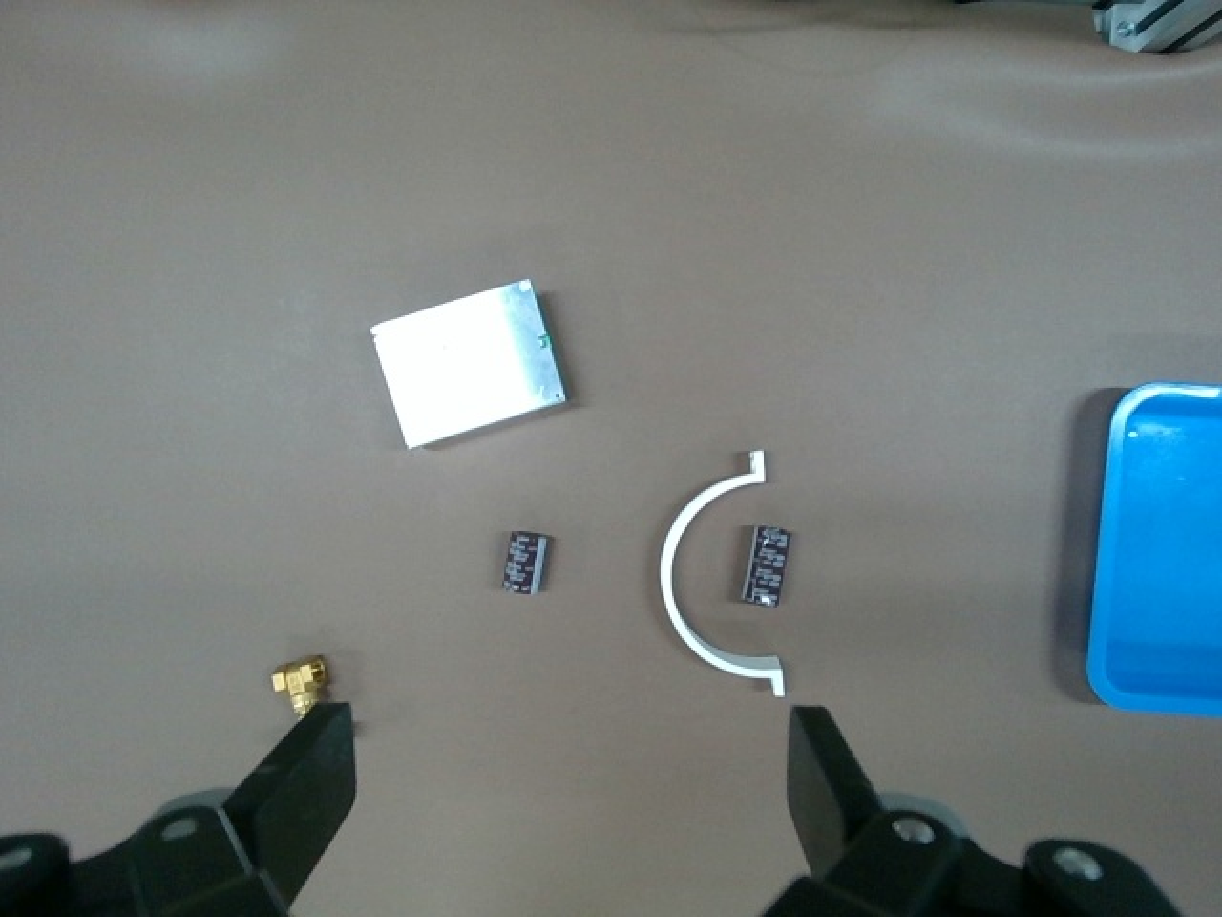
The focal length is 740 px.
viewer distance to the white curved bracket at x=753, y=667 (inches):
24
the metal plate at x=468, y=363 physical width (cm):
13
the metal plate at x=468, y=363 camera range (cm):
57
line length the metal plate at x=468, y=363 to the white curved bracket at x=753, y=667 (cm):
33
